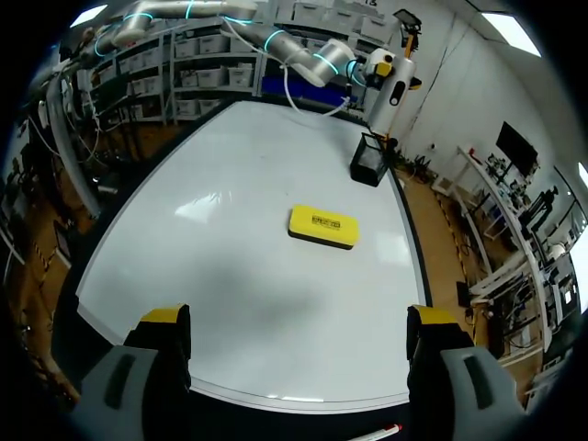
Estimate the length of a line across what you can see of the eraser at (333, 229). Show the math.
True size ≈ 11.0 cm
Edge pixels: (289, 219), (358, 235)
Size in the image = √((358 - 289)² + (235 - 219)²) = 71 px
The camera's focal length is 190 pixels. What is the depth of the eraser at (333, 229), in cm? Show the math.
Depth = focal length · true size / size in the image = 190 · 11.0 / 71 = 29.4 cm
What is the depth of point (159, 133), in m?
1.83
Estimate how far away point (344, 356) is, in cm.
20.0
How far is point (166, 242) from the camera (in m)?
0.25
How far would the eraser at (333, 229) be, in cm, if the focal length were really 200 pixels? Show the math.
Depth = focal length · true size / size in the image = 200 · 11.0 / 71 = 31.0 cm
